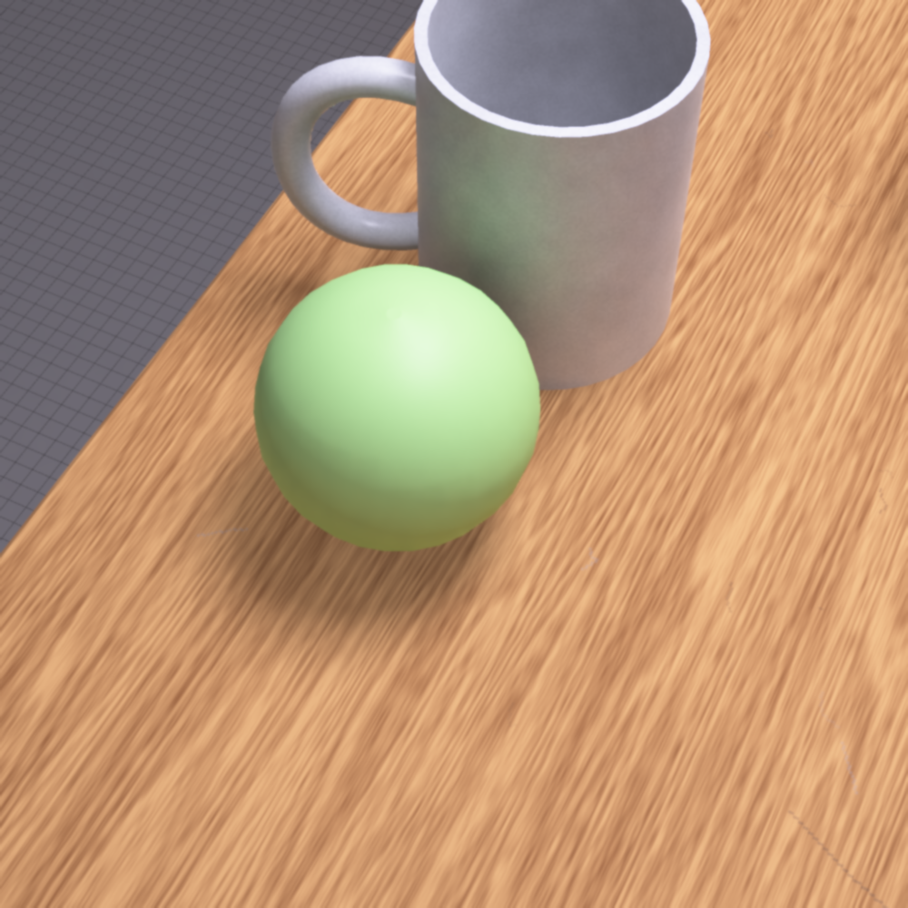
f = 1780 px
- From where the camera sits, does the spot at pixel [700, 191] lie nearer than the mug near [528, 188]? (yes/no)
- No.
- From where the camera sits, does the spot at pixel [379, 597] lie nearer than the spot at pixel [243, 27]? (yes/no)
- Yes.
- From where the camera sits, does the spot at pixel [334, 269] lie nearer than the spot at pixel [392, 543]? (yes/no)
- No.
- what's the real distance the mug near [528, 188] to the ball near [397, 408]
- 2.5 inches.
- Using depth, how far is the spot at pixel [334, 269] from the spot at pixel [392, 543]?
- 4.4 inches.
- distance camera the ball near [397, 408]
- 15.2 inches.
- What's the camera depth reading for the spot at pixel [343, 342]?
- 15.4 inches.
